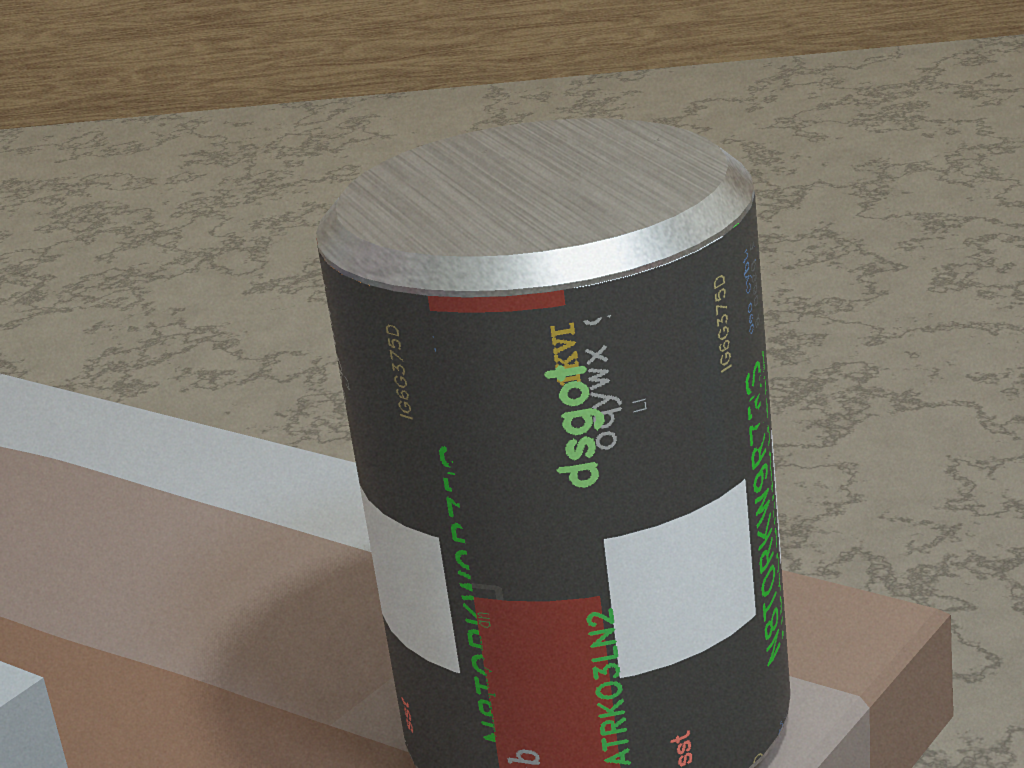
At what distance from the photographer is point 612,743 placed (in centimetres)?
32.3

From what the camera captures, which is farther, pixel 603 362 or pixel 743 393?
pixel 743 393

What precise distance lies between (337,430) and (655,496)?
2074mm

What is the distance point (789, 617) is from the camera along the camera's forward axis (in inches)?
15.34

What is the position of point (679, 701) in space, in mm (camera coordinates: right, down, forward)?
(28, 54, 323)

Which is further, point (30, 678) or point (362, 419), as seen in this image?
point (362, 419)

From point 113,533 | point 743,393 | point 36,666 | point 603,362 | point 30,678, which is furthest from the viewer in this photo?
point 113,533

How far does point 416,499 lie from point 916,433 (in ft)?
6.30

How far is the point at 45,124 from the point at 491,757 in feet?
11.89

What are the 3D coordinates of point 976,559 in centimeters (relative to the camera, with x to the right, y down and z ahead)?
(46.9, 17.7, 191.6)

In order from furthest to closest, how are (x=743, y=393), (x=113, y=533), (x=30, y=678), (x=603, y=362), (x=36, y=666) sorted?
(x=113, y=533), (x=36, y=666), (x=743, y=393), (x=603, y=362), (x=30, y=678)

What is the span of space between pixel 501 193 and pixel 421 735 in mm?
100

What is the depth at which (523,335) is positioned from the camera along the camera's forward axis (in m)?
0.29

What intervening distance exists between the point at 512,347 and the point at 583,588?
0.04m

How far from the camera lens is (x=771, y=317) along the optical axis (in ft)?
8.25

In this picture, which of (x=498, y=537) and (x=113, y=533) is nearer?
(x=498, y=537)

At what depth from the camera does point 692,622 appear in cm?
31.8

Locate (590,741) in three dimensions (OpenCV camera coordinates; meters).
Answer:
(0.013, 0.061, 0.322)

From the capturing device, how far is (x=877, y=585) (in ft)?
6.22

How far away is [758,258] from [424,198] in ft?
0.19

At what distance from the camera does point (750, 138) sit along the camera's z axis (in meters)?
3.19

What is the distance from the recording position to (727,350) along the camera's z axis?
307 millimetres

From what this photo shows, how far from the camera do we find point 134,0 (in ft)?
12.00
